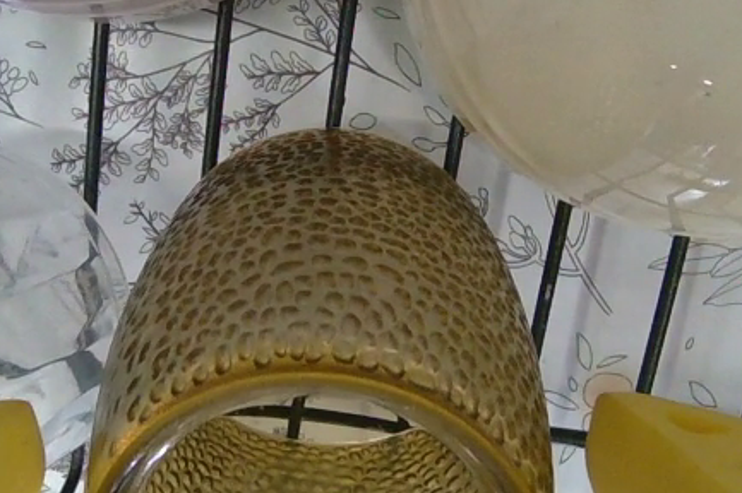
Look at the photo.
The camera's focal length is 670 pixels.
Gripper direction (vertical, image) to get away from the amber cup @ <319, 312>: down.
The amber cup @ <319, 312> is the target; the vertical direction the rack @ <345, 21> needs to travel in the image is down.
the rack @ <345, 21> is the destination; in depth from the camera, the amber cup @ <319, 312> goes farther
